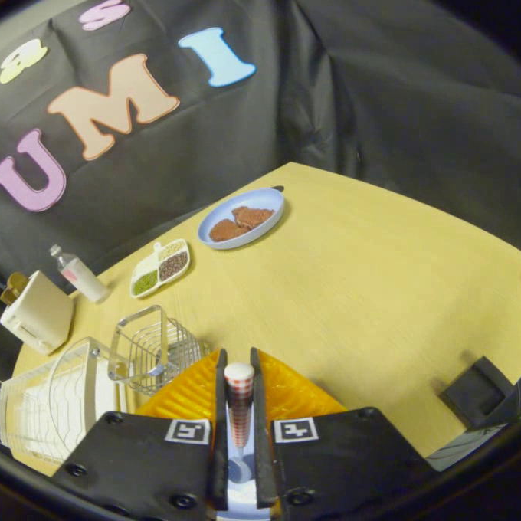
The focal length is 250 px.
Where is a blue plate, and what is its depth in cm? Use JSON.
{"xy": [260, 198], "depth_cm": 56.8}
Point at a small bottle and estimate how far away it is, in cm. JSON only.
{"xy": [73, 269], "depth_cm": 52.3}
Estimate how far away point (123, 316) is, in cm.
48.0
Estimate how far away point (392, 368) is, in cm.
18.1
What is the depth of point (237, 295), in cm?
37.0
